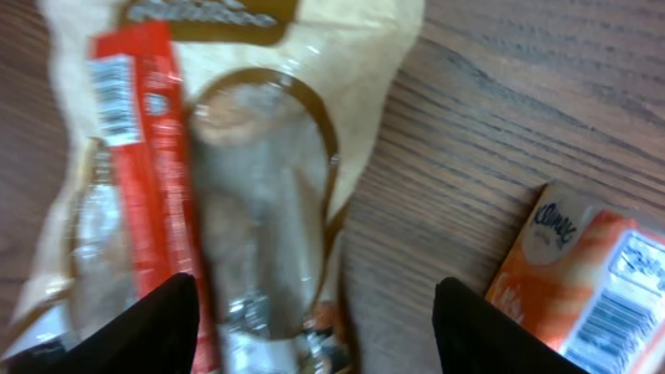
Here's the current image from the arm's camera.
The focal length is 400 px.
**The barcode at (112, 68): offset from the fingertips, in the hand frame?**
left by 2.9 inches, then up by 1.5 inches, then forward by 2.8 inches

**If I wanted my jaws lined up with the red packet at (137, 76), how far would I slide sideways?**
left by 2.6 inches

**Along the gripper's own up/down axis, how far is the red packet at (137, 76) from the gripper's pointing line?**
up by 1.4 inches

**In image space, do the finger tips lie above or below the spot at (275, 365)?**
above

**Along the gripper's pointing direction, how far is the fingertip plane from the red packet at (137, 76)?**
2.7 inches

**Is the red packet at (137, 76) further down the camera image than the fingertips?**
no

